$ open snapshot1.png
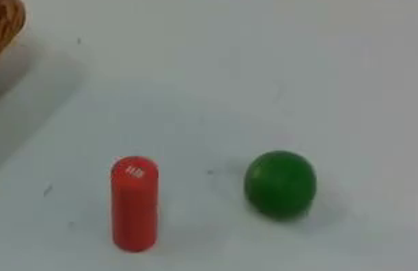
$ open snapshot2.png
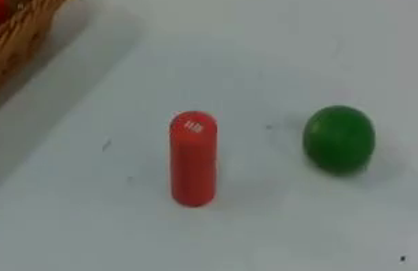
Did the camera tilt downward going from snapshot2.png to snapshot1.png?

No.

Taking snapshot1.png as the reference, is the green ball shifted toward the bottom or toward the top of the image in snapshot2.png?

Toward the top.

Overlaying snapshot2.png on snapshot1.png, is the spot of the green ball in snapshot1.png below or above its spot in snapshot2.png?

Below.

